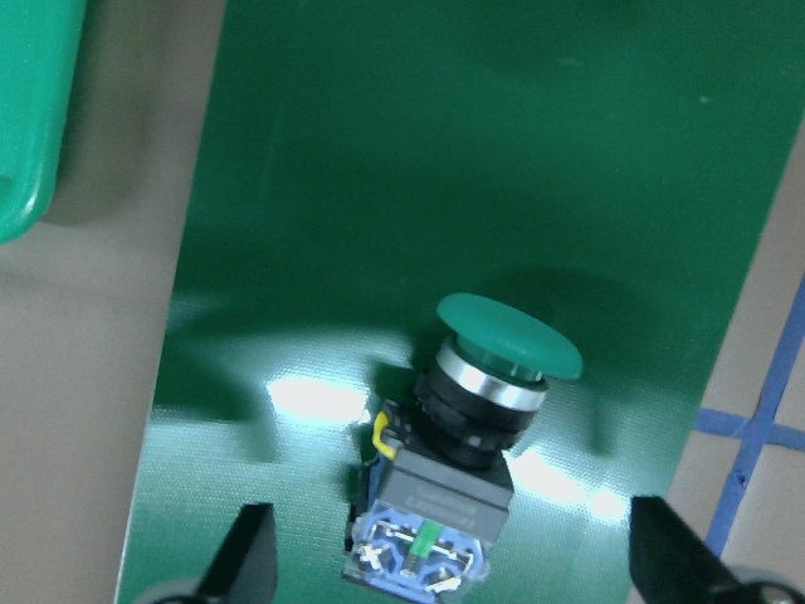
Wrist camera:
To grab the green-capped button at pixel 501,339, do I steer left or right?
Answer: Right
